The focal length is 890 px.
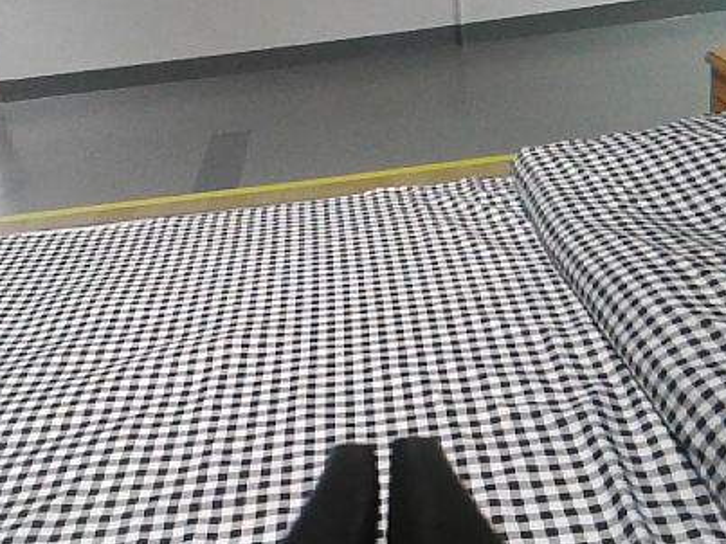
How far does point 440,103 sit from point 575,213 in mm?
2614

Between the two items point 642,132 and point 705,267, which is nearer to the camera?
point 705,267

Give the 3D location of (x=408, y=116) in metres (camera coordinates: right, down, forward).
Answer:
(0.183, -0.633, 3.627)

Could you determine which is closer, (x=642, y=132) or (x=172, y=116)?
(x=642, y=132)

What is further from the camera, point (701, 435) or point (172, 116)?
point (172, 116)

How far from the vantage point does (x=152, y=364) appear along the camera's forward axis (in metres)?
1.079

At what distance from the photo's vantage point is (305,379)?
3.290 ft

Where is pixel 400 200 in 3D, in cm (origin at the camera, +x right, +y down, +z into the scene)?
(6.2, -11.6, 146.1)

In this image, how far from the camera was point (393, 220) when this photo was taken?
4.561 feet

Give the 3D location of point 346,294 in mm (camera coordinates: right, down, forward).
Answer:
(-22, 30, 1178)

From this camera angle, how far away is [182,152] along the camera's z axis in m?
3.590

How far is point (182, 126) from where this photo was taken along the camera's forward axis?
391.8 centimetres

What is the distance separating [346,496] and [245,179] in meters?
3.146

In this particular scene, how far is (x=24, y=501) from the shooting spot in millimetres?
872

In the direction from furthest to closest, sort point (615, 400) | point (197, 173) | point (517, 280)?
point (197, 173) > point (517, 280) > point (615, 400)

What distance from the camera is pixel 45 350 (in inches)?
45.36

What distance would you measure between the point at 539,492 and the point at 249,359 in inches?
16.11

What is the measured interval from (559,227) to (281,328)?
0.391 metres

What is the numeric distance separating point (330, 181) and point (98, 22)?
215.5 centimetres

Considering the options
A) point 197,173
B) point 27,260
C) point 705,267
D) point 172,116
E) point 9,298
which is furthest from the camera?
point 172,116

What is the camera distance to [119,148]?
3.743 m

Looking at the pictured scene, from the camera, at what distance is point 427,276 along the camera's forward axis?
3.909ft

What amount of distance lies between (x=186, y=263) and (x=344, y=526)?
4.177 feet
